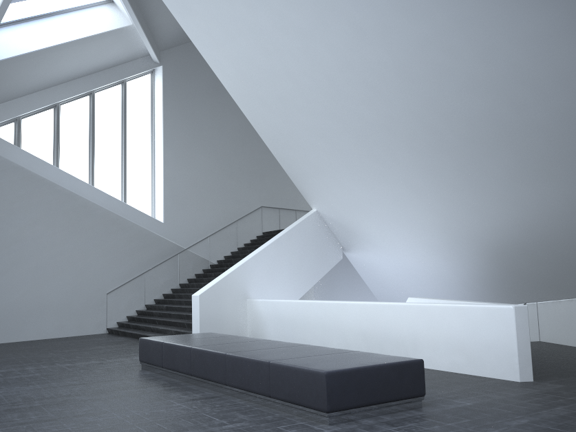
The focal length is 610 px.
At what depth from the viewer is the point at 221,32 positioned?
534 inches

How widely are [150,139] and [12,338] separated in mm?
8592

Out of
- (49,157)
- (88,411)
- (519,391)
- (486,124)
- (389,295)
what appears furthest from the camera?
(389,295)

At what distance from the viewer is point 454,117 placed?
10.5 m

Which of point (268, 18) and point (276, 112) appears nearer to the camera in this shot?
point (268, 18)

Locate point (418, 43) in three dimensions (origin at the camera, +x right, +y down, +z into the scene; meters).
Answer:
(2.04, -2.70, 9.56)

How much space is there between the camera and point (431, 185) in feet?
42.7

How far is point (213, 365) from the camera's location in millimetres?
8795

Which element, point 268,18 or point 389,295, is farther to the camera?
point 389,295

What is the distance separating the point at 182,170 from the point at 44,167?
5.44 meters

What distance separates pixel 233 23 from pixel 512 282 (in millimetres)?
8603

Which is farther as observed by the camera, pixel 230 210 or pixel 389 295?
pixel 230 210

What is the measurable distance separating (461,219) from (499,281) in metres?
2.35

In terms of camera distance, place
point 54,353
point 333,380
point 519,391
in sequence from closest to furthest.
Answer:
point 333,380 < point 519,391 < point 54,353

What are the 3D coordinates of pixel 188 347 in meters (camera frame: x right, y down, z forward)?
(-1.56, 2.05, 9.55)

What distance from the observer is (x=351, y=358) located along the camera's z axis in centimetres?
762

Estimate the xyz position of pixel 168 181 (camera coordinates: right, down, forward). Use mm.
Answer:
(-4352, -1271, 22198)

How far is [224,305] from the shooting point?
1489cm

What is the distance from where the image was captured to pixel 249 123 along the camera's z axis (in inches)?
1014

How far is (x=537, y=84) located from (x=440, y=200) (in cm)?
494

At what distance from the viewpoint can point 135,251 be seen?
20.8 m

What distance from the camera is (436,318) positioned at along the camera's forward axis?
10.3 meters

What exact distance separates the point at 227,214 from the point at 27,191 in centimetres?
824
